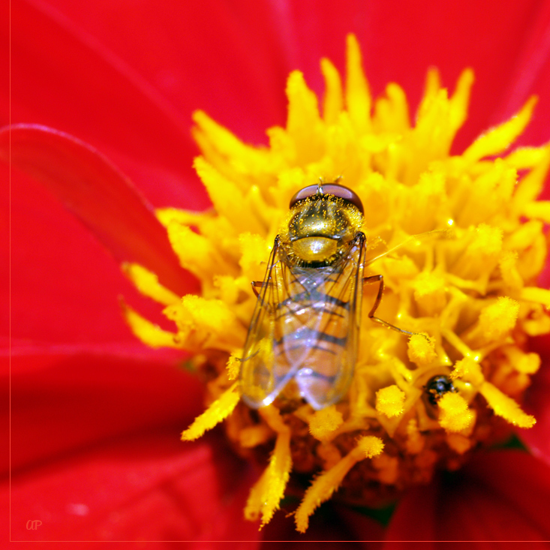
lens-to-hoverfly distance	5 centimetres.
